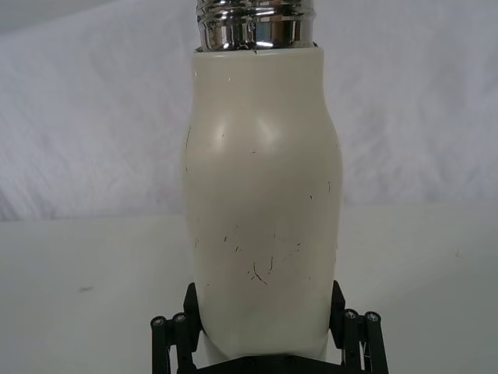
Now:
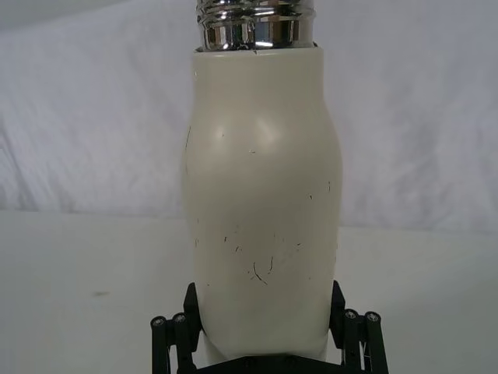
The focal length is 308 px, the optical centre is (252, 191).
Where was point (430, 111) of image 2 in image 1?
[378, 96]
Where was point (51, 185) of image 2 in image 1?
[31, 194]
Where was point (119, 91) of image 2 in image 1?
[88, 98]
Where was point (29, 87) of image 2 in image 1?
out of view
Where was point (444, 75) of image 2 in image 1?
[386, 63]
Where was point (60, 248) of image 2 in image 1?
[44, 254]
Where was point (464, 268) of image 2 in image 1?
[413, 234]
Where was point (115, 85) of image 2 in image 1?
[84, 92]
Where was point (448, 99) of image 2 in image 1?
[392, 84]
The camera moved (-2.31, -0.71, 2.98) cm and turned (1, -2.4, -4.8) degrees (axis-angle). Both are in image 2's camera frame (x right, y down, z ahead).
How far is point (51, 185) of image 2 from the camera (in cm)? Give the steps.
Same point in image 1: (31, 194)
Lens distortion: small
Without the rotation = (31, 194) rotated by (-1, 2.4, 4.8) degrees = (50, 182)
Shift in y = 182 − 185 = -3 px, too small to triangulate
Depth ≈ 62.2 cm
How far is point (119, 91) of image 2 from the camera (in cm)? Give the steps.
Same point in image 1: (88, 98)
Lens distortion: small
Without the rotation = (88, 98) rotated by (-1, 2.4, 4.8) degrees = (113, 93)
Shift in x = 113 − 119 = -6 px, too small to triangulate
Depth ≈ 48.4 cm
